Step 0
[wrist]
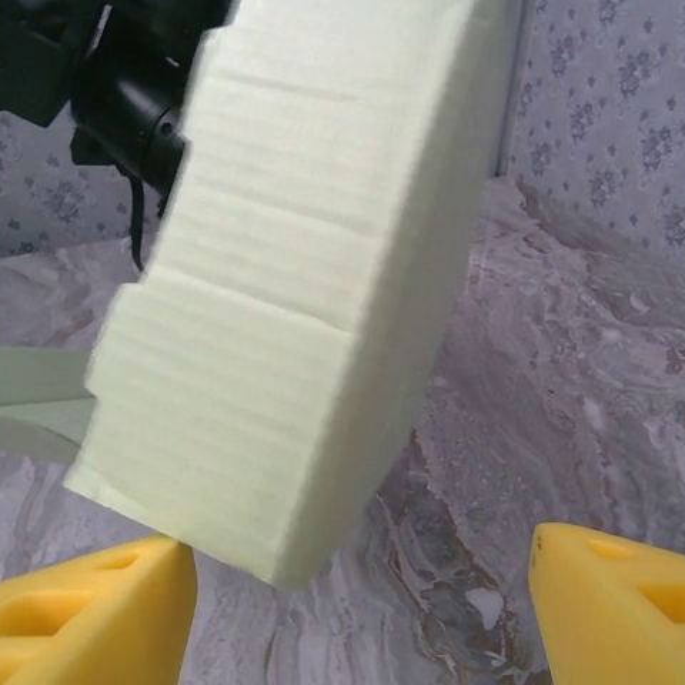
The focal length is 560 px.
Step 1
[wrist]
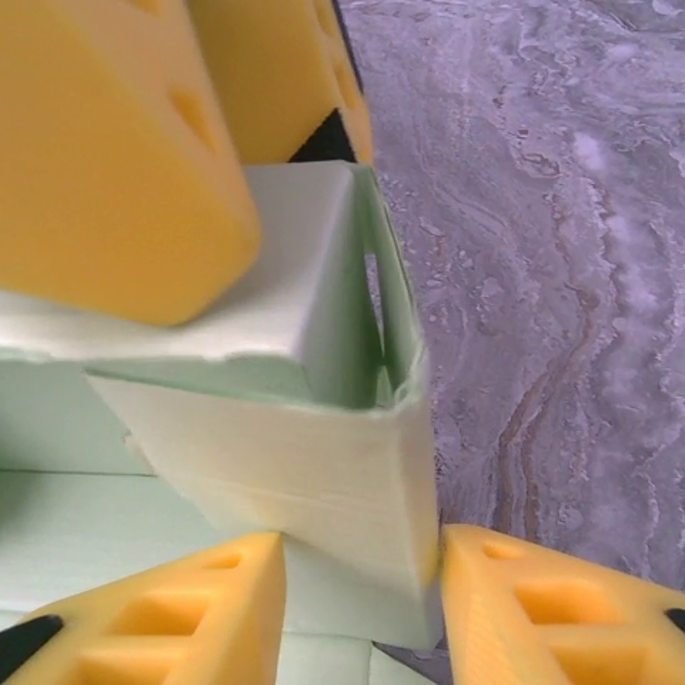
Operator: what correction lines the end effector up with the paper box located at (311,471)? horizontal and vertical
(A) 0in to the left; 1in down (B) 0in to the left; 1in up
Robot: (B)
